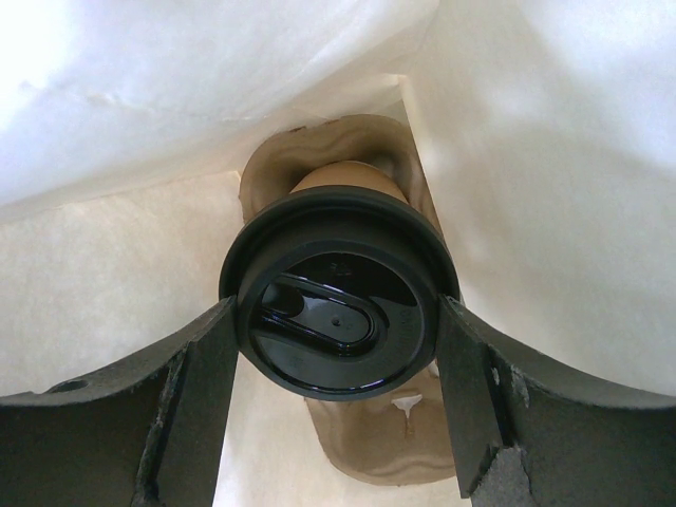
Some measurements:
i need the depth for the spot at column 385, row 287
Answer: approximately 147 mm
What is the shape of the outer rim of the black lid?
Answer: The outer rim of the black lid is round.
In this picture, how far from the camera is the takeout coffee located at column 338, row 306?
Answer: approximately 151 mm
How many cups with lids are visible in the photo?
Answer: There is one cup with a lid visible.
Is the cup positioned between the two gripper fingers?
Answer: Yes, the cup is positioned between the two gripper fingers.
